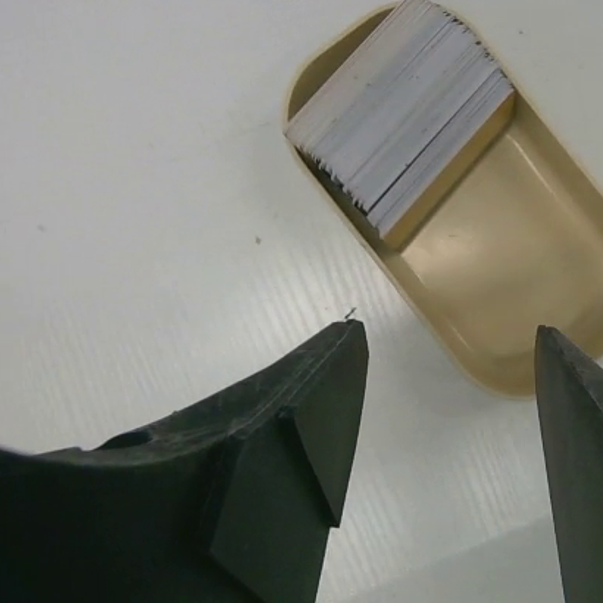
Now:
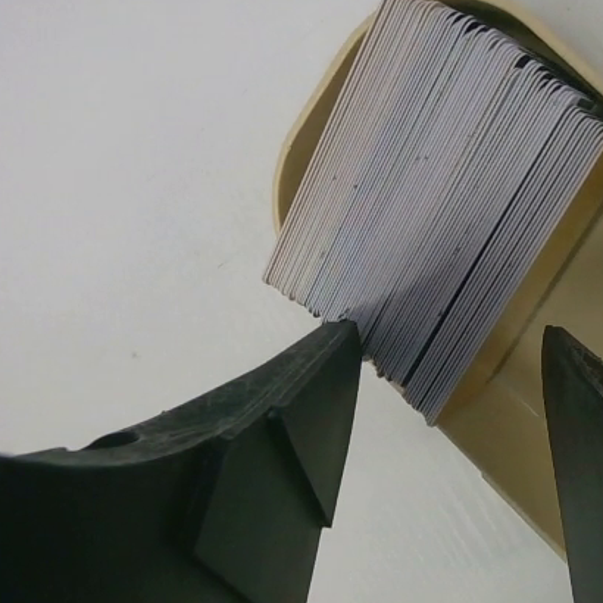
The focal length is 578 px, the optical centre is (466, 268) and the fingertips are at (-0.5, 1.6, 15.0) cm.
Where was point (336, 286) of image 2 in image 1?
[340, 140]
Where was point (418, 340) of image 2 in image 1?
[387, 179]
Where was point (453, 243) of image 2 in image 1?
[423, 125]
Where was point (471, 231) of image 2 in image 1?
[435, 119]
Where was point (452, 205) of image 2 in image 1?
[427, 103]
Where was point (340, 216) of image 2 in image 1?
[353, 100]
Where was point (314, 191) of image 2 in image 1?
[339, 83]
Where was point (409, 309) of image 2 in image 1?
[387, 160]
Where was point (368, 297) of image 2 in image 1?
[363, 149]
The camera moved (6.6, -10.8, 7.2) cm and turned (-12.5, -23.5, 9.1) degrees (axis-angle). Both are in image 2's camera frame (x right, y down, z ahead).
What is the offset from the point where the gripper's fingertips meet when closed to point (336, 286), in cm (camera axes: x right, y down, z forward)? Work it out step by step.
In image 1: (340, 140)
Lens distortion: small
Without the rotation = (340, 140) rotated by (12.5, 23.5, -9.1) degrees = (549, 4)
Shift in y = 4 − 286 = -282 px
Pixels from centre = 4 − 268 = -264 px
Depth = (focal length × move down − pixels from centre × move ahead) / shift = (578 × (-10.8) − (-264) × 7.2) / (-282) = (-6242.4 − (-1900.8)) / (-282) = -4341.6 / (-282) = 15.4 cm
Right of the camera = (x − centre x) × depth / focal length = (336 − 466) × 15.4 / 578 = -3.5 cm
Down from the camera = (y − centre y) × depth / focal length = (286 − 268) × 15.4 / 578 = 0.5 cm
Offset = (right, down, depth) − fingertips = (-3.5, 0.5, 15.4) − (-0.5, 1.6, 15.0) = (-3.0, -1.1, 0.4) cm
Between the fingers? maybe
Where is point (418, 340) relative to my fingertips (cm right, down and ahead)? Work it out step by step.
In image 1: (387, 179)
Lens distortion: small
Without the rotation = (387, 179) rotated by (12.5, 23.5, -9.1) degrees = (606, 33)
Shift in y = 33 − 340 = -307 px
Pixels from centre = 33 − 268 = -235 px
Depth = (focal length × move down − pixels from centre × move ahead) / shift = (578 × (-10.8) − (-235) × 7.2) / (-307) = (-6242.4 − (-1692)) / (-307) = -4550.4 / (-307) = 14.8 cm
Right of the camera = (x − centre x) × depth / focal length = (418 − 466) × 14.8 / 578 = -1.2 cm
Down from the camera = (y − centre y) × depth / focal length = (340 − 268) × 14.8 / 578 = 1.8 cm
Offset = (right, down, depth) − fingertips = (-1.2, 1.8, 14.8) − (-0.5, 1.6, 15.0) = (-0.7, 0.2, -0.2) cm
Between the fingers? yes
